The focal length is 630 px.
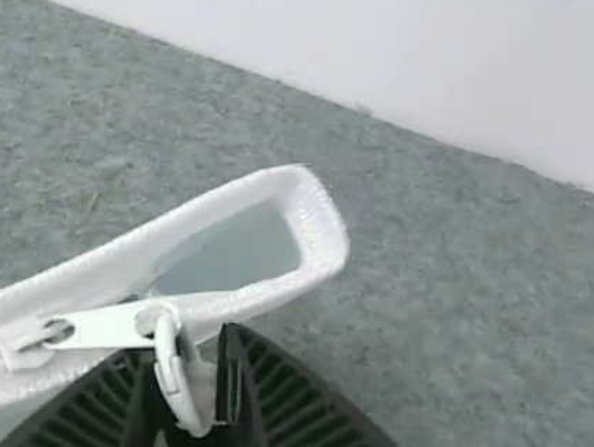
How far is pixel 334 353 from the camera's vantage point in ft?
1.118

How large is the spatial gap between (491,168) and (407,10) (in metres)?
0.129

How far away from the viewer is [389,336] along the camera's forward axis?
356 millimetres

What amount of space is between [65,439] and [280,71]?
0.401m

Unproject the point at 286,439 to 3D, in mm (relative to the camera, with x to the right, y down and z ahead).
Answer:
(-2, 33, 97)

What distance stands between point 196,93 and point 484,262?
0.736 feet

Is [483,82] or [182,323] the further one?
[483,82]

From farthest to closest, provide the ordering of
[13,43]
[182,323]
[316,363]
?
[13,43]
[316,363]
[182,323]

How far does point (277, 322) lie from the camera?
344mm

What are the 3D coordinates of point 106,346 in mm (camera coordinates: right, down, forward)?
(-38, 25, 126)

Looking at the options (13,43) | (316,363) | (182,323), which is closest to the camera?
(182,323)

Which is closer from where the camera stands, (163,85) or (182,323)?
(182,323)

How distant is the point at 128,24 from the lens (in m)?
0.465

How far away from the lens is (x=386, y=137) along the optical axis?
18.20 inches

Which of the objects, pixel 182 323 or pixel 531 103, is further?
pixel 531 103

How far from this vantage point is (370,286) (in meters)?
0.374

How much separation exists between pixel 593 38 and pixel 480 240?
0.453ft

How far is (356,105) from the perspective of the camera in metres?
0.470

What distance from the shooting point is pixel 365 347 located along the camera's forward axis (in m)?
0.347

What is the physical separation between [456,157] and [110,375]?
39.0cm

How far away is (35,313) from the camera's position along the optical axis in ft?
0.435

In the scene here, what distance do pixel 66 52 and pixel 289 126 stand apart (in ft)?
0.549

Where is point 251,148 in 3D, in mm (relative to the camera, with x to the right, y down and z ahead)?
(-31, -50, 423)
